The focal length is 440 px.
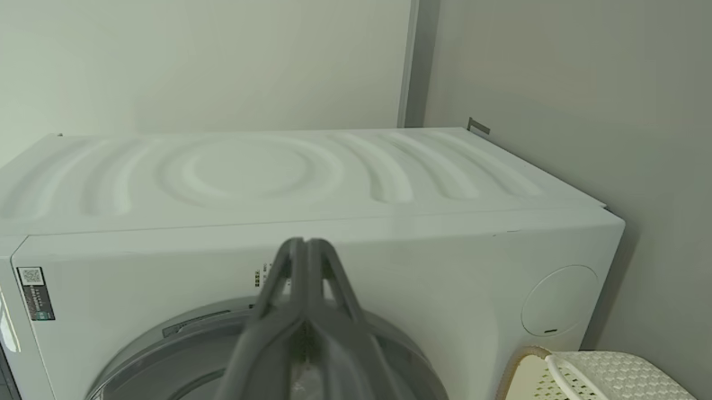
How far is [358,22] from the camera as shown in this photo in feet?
3.14

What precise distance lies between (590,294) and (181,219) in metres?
0.50

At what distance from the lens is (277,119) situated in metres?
0.98

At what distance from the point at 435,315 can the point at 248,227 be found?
243mm

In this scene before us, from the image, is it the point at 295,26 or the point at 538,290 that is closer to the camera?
the point at 538,290

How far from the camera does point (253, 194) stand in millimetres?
536

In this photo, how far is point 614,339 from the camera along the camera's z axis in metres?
0.61

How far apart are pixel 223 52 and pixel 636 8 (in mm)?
688

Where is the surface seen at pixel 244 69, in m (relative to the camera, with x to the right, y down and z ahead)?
(-0.235, -0.276, 0.917)

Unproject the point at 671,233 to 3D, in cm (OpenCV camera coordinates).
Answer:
(34.7, 3.7, 53.6)

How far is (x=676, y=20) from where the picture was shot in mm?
526

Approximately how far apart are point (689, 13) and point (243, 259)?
0.54m

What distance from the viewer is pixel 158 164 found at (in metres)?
0.59

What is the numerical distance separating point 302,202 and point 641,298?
0.42 m

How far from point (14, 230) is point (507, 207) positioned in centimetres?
56.5

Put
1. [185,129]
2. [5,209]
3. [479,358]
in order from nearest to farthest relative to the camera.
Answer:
1. [5,209]
2. [479,358]
3. [185,129]

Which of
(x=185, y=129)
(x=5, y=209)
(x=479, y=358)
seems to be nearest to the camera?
(x=5, y=209)

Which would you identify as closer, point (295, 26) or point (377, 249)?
point (377, 249)

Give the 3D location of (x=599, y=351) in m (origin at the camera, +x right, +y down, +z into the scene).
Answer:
(0.299, 0.189, 0.588)

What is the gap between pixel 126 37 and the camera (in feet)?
2.69

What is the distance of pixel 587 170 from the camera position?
2.147 feet

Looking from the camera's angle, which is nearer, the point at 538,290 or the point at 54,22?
the point at 538,290

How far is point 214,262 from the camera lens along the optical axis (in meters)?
0.43
